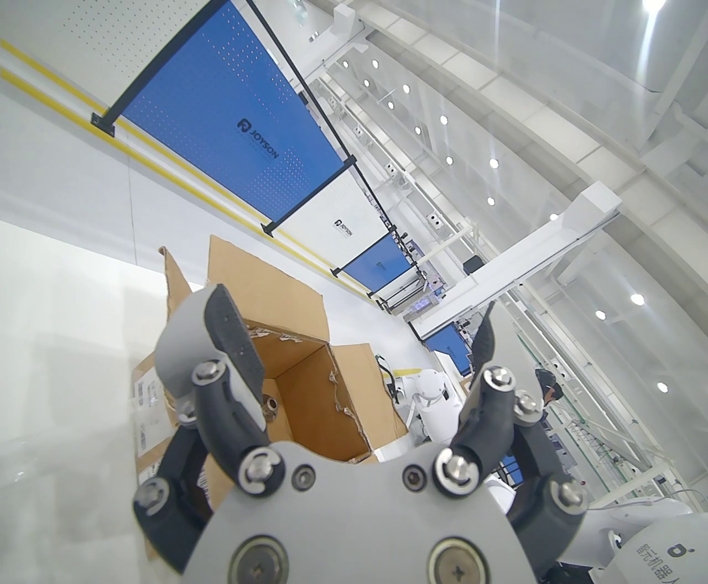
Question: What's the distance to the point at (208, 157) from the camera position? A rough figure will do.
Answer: 2.0 m.

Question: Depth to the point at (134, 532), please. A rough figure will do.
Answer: 0.3 m.

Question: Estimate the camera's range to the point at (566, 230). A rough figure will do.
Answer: 5.9 m.

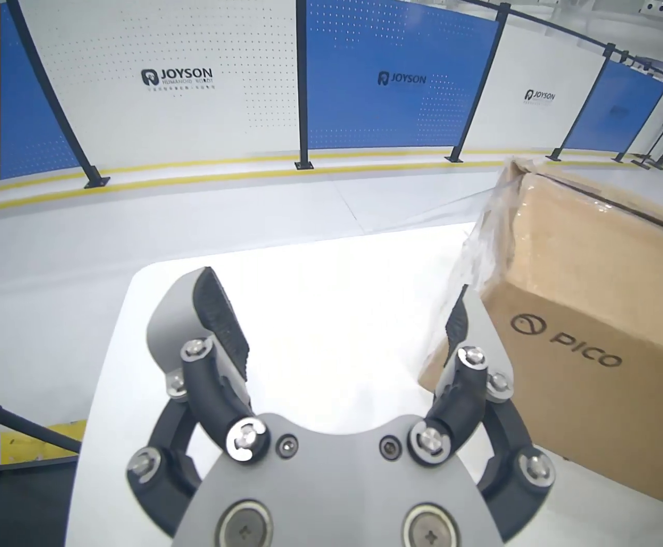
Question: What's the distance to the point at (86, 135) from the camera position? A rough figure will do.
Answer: 1.5 m.

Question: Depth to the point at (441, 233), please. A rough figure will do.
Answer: 0.4 m.

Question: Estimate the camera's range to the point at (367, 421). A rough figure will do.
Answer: 0.2 m.

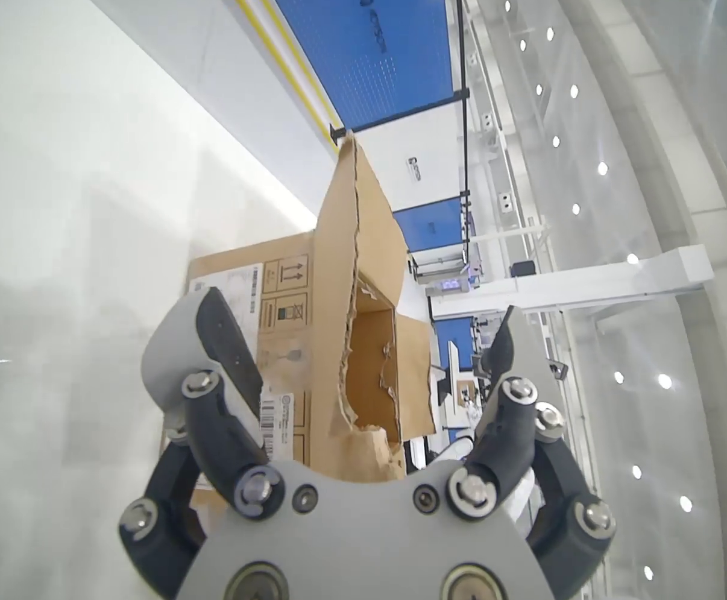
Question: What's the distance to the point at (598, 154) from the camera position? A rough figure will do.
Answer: 6.6 m.

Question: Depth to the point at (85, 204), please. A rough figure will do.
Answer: 0.2 m.

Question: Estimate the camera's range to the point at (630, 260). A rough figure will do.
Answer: 6.1 m.

